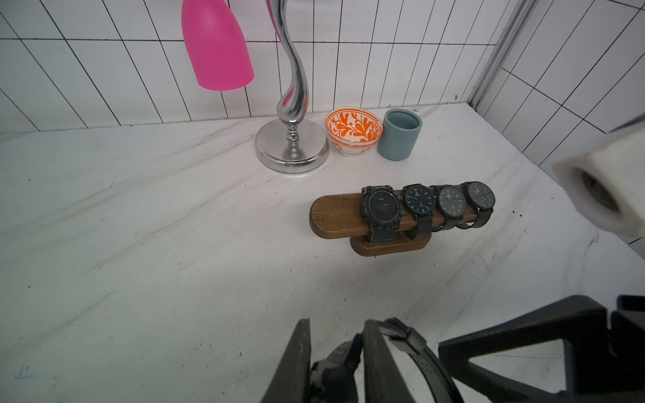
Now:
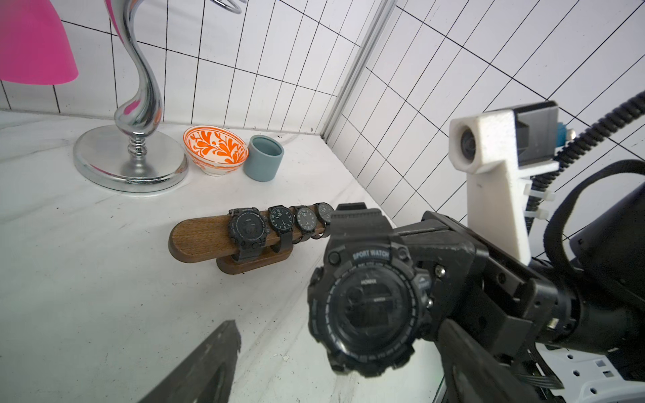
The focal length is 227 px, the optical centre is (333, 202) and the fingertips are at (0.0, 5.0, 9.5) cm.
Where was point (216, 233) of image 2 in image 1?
[349, 211]
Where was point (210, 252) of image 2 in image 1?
[343, 230]
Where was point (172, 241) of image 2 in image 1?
[311, 215]
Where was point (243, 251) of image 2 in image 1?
[375, 233]
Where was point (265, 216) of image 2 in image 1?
[400, 195]
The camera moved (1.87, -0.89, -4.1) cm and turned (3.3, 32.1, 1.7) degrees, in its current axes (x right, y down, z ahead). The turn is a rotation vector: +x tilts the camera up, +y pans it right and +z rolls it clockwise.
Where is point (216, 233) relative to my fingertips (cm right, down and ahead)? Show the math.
Match in image 1: (349, 211)
Lens distortion: small
Without the rotation = (349, 211) rotated by (-3.3, -32.1, -1.7) degrees = (212, 228)
Shift in y = 228 - 233 = -5 px, too small to triangulate
Estimated depth: about 28.8 cm
Right of the camera: about -15.0 cm
Down from the camera: about 3.7 cm
From the fingertips = (right, down, depth) - fingertips = (-15.0, 3.7, 28.8) - (0.0, 5.0, 9.5) = (-15.0, -1.3, 19.3) cm
Between the fingers? no
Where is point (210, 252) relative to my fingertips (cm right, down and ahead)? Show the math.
Match in image 1: (343, 230)
Lens distortion: small
Without the rotation = (343, 230) rotated by (-3.3, -32.1, -1.7) degrees = (205, 251)
Shift in x = 205 - 210 = -5 px, too small to triangulate
Estimated depth: about 27.3 cm
Right of the camera: about -14.9 cm
Down from the camera: about 5.7 cm
From the fingertips = (right, down, depth) - fingertips = (-14.9, 5.7, 27.3) - (0.0, 5.0, 9.5) = (-14.9, 0.7, 17.8) cm
Between the fingers? no
